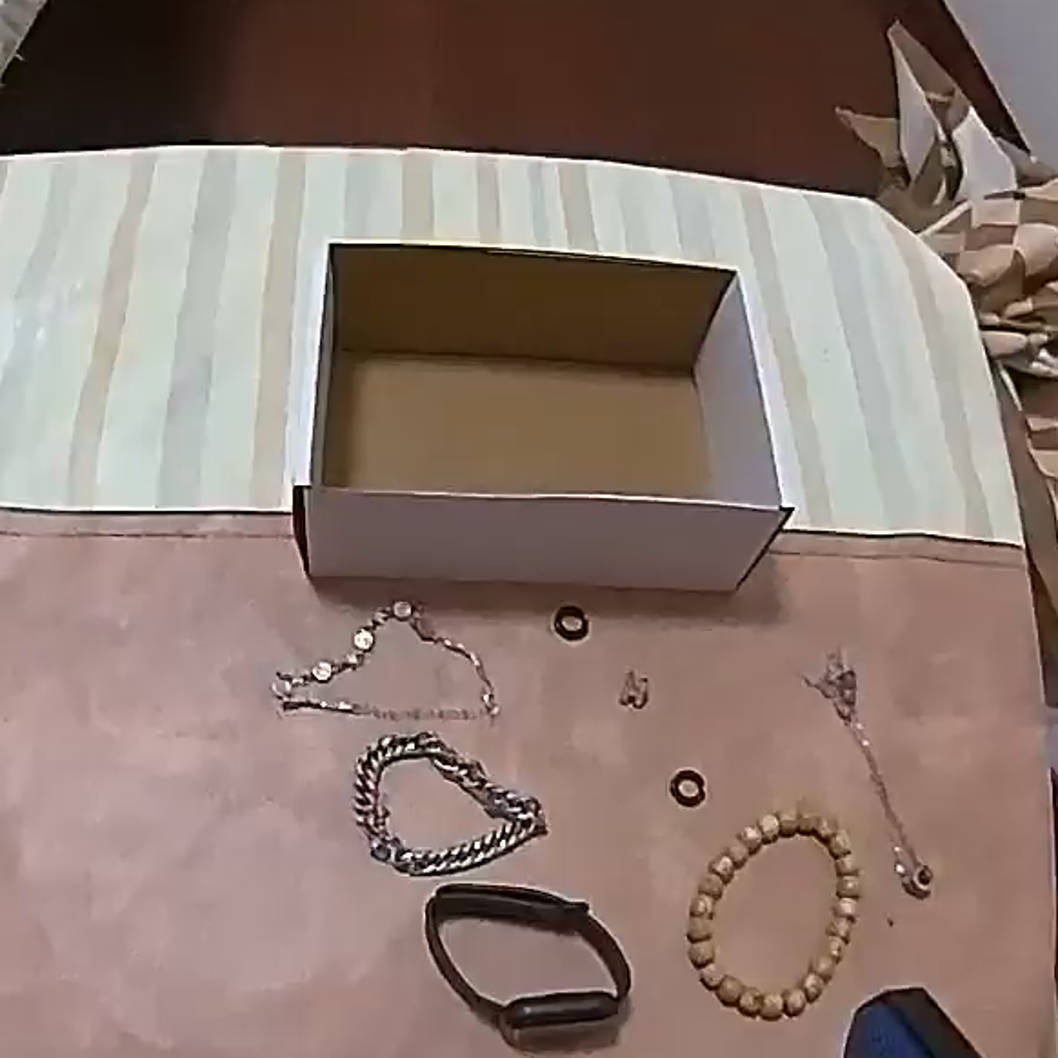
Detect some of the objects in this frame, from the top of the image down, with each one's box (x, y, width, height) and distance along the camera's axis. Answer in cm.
open cardboard box: [294, 242, 497, 351], 46.5 cm
silver chain bracelet: [354, 731, 193, 147], 39.8 cm
black fitness band: [424, 882, 207, 167], 36.3 cm

